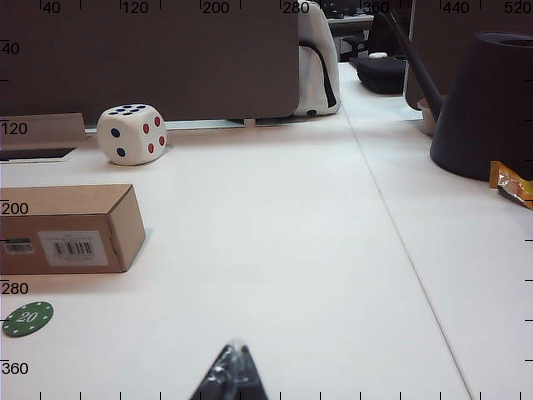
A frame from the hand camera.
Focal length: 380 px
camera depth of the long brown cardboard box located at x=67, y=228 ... 35.3 cm
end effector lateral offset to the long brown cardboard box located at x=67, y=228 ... 18.4 cm to the left
